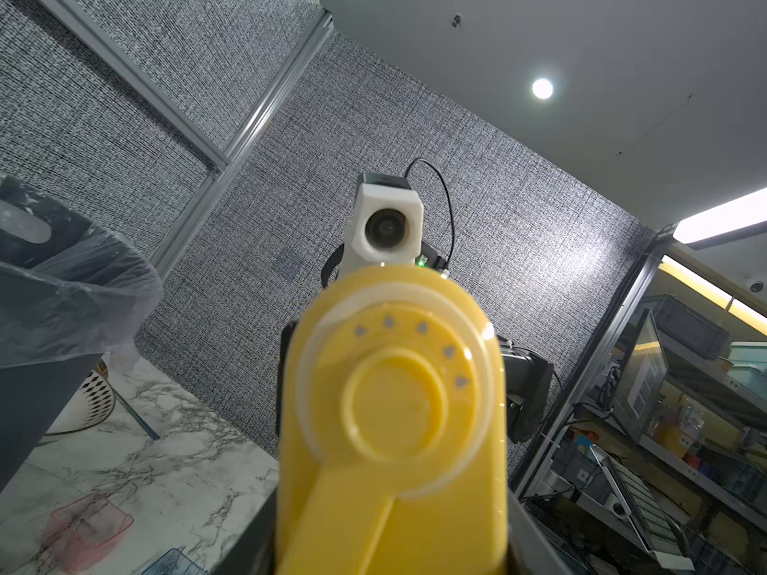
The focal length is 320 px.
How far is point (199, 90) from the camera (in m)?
0.665
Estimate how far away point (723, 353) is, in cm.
159.8
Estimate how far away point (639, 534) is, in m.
0.535
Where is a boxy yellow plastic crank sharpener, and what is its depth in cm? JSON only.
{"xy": [397, 394], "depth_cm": 6.1}
